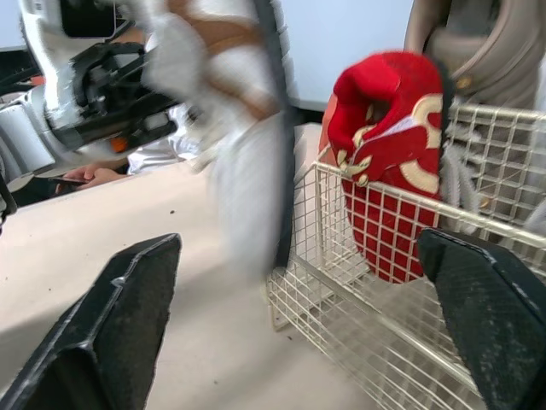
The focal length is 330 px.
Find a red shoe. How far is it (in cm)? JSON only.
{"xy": [387, 163], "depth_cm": 20.4}
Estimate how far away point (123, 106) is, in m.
0.190
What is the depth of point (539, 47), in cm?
18.7
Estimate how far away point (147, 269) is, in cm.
7.6
